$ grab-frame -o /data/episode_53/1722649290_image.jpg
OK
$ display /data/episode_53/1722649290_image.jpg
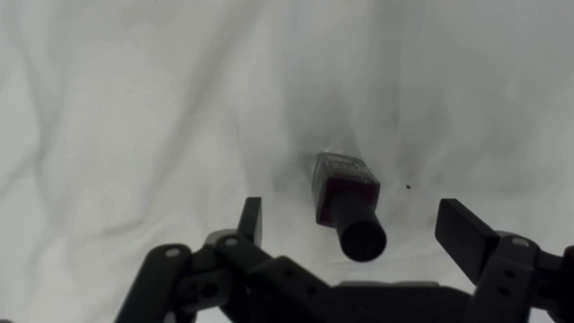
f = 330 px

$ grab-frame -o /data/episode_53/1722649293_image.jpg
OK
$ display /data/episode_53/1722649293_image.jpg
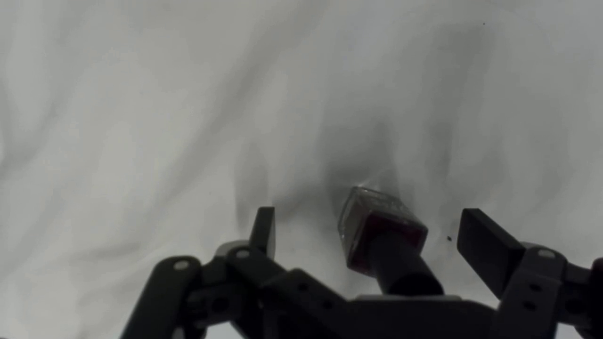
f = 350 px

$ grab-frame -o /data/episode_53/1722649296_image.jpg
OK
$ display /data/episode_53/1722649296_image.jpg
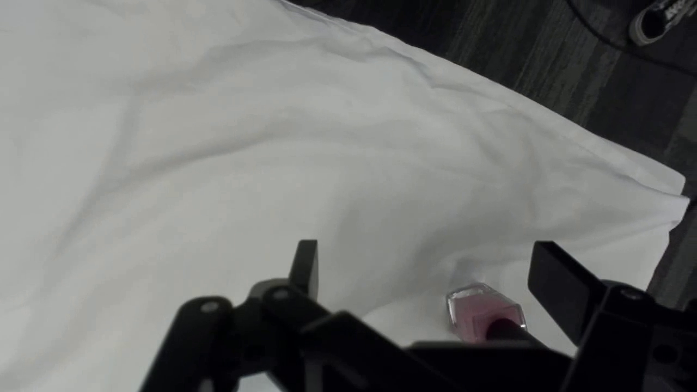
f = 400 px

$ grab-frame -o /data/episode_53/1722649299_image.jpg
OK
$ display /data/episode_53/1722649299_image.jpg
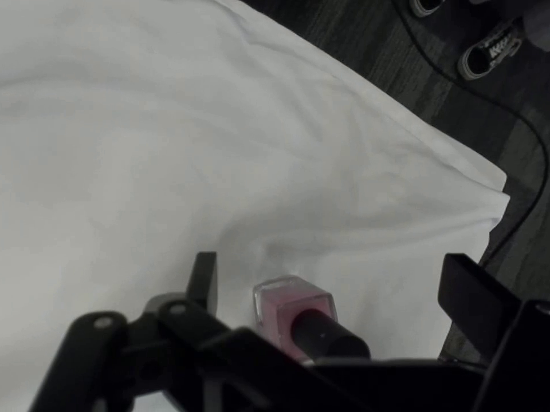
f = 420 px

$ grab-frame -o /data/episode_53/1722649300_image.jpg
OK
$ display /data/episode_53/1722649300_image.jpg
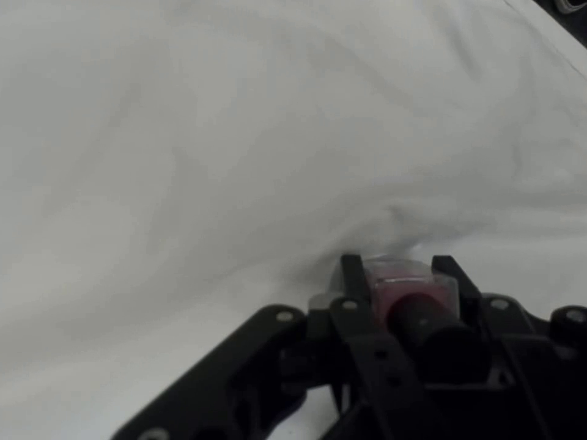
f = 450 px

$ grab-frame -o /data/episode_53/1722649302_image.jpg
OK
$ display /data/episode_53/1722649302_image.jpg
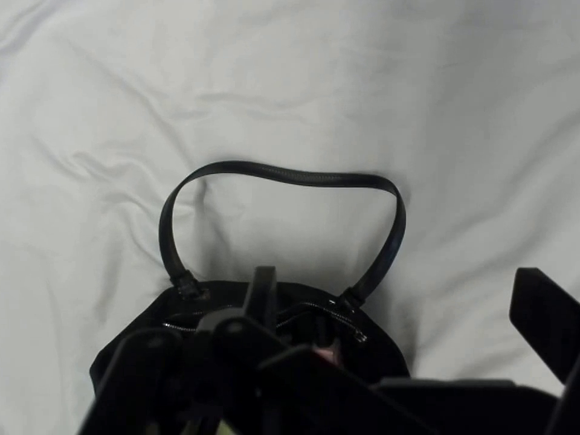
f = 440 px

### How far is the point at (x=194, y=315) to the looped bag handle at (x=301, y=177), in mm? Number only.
168

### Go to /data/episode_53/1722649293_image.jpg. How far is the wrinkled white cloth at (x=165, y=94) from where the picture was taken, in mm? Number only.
170

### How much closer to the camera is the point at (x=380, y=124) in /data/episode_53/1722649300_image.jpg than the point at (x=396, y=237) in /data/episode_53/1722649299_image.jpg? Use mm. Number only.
58

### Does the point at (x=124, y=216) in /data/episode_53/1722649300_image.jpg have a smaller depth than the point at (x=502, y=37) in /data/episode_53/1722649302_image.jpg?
yes

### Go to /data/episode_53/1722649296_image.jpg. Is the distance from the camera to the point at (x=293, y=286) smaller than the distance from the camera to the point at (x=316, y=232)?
yes

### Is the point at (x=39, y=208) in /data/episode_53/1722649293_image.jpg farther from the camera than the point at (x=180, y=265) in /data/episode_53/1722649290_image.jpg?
yes

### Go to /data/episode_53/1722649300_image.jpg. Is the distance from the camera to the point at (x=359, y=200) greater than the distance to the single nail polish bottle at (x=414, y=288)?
yes

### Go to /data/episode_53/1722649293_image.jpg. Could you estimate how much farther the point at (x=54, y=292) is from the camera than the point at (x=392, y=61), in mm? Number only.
33

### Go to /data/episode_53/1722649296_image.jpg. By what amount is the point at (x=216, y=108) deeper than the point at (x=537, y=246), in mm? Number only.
76

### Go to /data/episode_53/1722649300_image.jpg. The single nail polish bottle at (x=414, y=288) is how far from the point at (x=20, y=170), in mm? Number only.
142

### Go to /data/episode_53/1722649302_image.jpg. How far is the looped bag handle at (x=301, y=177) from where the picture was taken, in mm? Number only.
447

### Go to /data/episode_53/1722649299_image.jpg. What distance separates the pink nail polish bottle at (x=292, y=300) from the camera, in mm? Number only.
182

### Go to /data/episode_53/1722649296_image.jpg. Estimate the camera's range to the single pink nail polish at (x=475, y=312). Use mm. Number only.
207

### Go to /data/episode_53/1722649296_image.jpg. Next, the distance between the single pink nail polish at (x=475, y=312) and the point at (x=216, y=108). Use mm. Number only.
182

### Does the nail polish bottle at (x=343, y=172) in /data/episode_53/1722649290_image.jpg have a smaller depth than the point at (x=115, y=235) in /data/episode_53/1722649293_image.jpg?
yes

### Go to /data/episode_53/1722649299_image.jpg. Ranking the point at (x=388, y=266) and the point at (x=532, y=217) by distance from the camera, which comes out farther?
point at (x=532, y=217)

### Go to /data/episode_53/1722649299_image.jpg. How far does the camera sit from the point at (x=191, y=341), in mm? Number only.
98

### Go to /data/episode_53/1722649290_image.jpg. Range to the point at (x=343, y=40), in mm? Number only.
178

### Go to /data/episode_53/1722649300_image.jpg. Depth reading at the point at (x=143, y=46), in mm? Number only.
166

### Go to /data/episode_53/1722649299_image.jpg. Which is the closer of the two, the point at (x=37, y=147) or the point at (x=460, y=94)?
point at (x=37, y=147)

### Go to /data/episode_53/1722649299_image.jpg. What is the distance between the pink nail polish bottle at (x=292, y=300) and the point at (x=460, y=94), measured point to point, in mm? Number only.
1272

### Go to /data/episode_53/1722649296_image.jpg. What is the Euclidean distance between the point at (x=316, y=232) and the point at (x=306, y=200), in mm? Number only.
20

